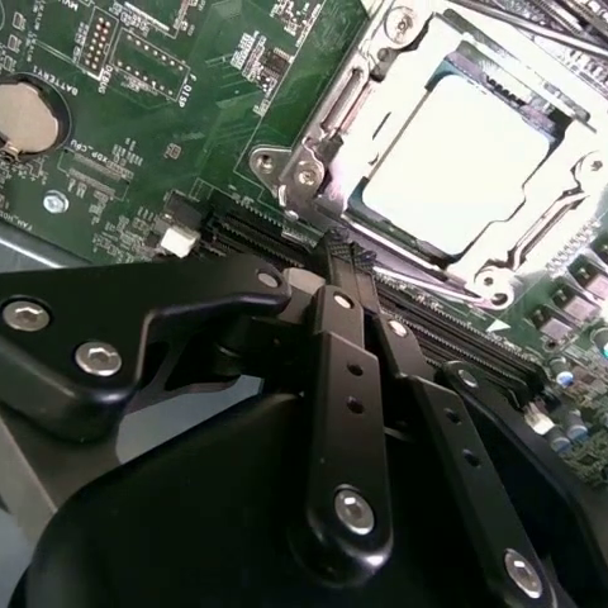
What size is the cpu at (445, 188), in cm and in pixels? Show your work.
Actual size ≈ 4.3 cm
Opposite edges: (413, 235), (504, 105)
Apparent size = √((504 − 413)² + (235 − 105)²) = 159 px
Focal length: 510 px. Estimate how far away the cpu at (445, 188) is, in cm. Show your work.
Distance from the camera = focal length × actual size / apparent size = 510 × 4.3 / 159 = 13.8 cm
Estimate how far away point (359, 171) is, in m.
0.145
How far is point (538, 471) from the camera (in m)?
0.095
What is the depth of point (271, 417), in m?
0.082
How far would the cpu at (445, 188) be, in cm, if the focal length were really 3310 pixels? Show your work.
Distance from the camera = focal length × actual size / apparent size = 3310 × 4.3 / 159 = 89.5 cm
